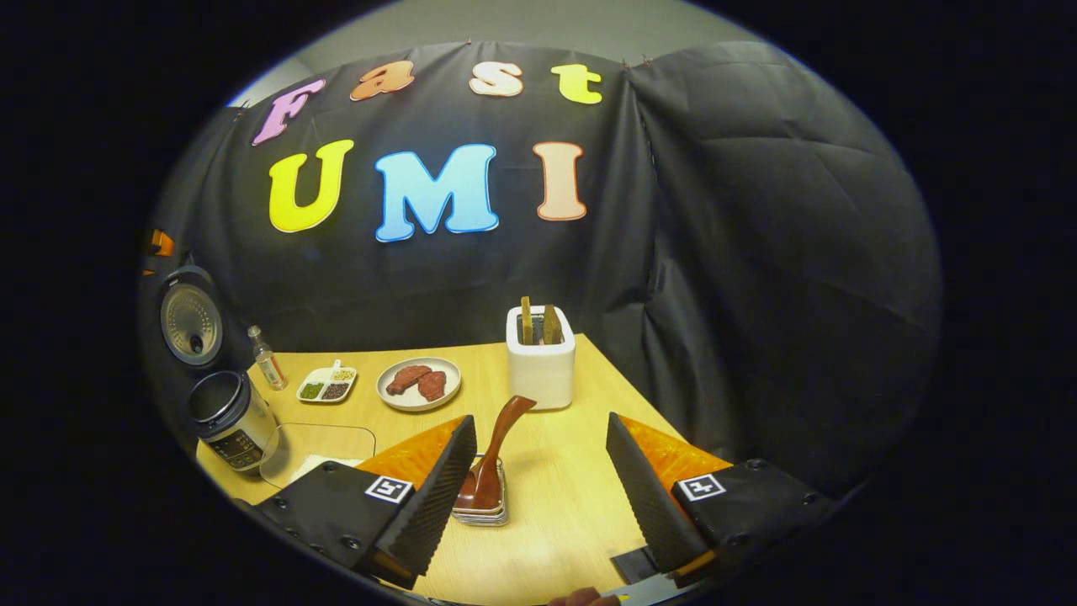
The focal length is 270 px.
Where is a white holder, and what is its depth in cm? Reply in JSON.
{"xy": [540, 363], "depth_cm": 44.8}
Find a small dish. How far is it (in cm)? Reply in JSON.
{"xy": [331, 380], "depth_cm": 51.7}
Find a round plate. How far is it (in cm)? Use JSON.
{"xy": [409, 402], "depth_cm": 49.1}
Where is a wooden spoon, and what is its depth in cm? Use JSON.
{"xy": [480, 491], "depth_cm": 23.1}
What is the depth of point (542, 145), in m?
0.702
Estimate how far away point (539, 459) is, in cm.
36.4
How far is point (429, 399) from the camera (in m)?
0.491
